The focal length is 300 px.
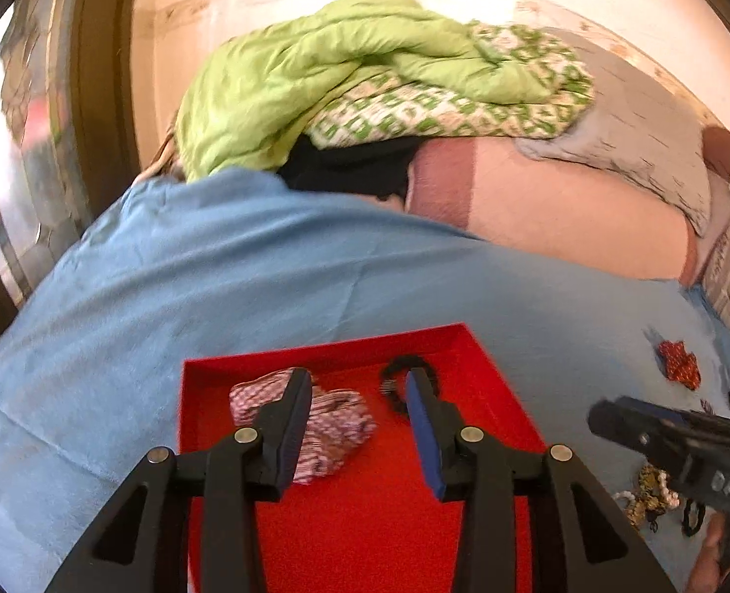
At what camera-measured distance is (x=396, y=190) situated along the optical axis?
545 millimetres

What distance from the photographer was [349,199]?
1.557 ft

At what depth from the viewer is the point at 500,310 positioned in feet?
1.101

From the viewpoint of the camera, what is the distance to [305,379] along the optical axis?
0.358ft

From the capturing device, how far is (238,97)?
417mm

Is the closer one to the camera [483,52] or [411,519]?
[411,519]

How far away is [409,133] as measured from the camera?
458 millimetres

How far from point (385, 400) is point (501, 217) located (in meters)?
0.403

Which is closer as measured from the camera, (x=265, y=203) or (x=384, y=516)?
(x=384, y=516)

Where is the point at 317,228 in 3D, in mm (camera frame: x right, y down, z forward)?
(-63, -91, 397)

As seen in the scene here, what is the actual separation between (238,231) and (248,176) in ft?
0.485

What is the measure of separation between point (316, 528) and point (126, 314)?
26.4 cm

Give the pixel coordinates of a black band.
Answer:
(693, 516)

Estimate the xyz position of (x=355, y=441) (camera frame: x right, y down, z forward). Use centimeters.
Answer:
(-0.6, 9.4, 18.2)

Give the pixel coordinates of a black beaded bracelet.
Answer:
[394, 383]

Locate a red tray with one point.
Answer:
[362,521]

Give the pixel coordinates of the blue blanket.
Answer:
[214,274]

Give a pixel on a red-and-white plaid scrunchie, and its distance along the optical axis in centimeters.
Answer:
(332,422), 17.6 centimeters

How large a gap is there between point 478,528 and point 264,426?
0.064 m

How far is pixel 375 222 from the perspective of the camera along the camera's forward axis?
0.443 metres

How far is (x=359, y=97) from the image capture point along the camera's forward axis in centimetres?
45.9

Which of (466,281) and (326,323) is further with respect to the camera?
(466,281)
